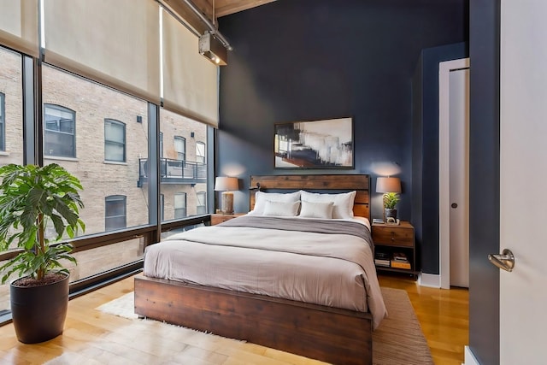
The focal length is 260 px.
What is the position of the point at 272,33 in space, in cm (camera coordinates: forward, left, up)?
(450, 2, 261)

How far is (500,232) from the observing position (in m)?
1.12

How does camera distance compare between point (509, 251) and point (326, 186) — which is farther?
point (326, 186)

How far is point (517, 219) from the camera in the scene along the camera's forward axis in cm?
96

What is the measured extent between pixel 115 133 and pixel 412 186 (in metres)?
3.97

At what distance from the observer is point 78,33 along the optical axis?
254 centimetres

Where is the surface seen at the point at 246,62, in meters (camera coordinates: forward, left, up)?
(4.71, 0.49, 2.20)

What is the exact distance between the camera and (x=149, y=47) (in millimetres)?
3383

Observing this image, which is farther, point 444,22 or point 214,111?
point 214,111

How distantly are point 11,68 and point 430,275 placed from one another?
15.3 feet

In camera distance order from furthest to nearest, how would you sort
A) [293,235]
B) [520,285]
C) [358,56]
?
[358,56], [293,235], [520,285]

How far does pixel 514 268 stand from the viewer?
0.95 metres

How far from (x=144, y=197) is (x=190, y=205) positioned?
98 centimetres

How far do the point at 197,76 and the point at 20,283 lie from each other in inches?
141

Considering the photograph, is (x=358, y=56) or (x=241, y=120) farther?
(x=241, y=120)

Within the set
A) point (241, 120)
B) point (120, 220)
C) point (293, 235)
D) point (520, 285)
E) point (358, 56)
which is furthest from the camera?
point (241, 120)

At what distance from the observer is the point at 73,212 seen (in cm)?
201

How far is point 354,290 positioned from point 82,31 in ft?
11.2

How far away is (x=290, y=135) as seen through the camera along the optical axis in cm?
434

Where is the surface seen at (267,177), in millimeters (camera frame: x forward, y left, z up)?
(4449, 111, 89)

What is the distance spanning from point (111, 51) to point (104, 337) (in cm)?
284

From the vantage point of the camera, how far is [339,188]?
3949 millimetres

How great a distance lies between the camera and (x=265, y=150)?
179 inches
